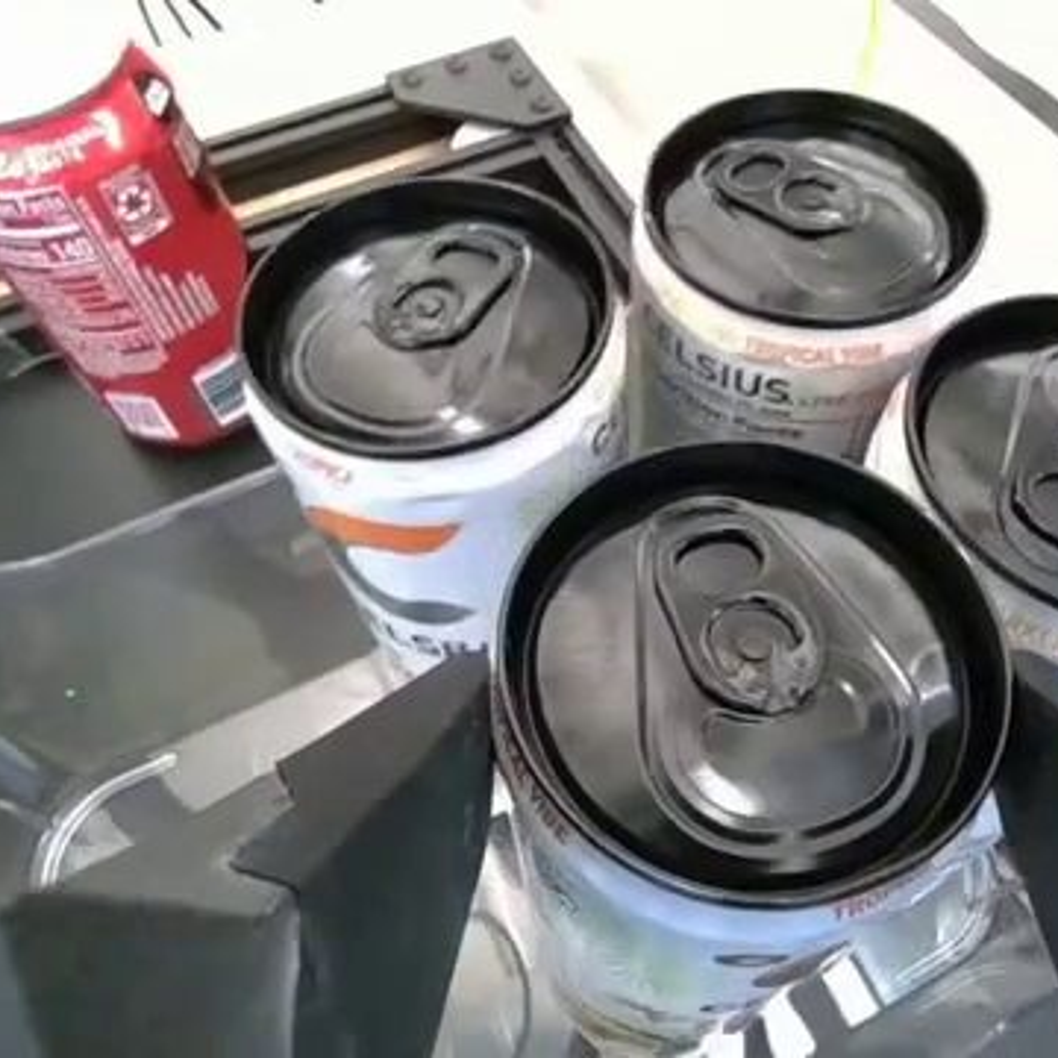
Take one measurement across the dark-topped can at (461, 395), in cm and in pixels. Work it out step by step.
Real span ≈ 5.3 cm
Edges: (295, 490), (615, 309)
Span in pixels = √((615 − 295)² + (490 − 309)²) = 368 px
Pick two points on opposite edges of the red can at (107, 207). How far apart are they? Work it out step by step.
Real span ≈ 6.3 cm
Edges: (8, 279), (199, 142)
Span in pixels = √((199 − 8)² + (279 − 142)²) = 235 px
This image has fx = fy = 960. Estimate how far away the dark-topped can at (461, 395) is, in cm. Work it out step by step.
Distance = focal length × real span ÷ span in pixels = 960 × 5.3 ÷ 368 = 13.8 cm
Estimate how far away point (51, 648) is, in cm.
22.2
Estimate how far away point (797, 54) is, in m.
1.954
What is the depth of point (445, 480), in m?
0.129
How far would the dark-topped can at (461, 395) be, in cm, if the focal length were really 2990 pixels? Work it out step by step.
Distance = focal length × real span ÷ span in pixels = 2990 × 5.3 ÷ 368 = 43.1 cm
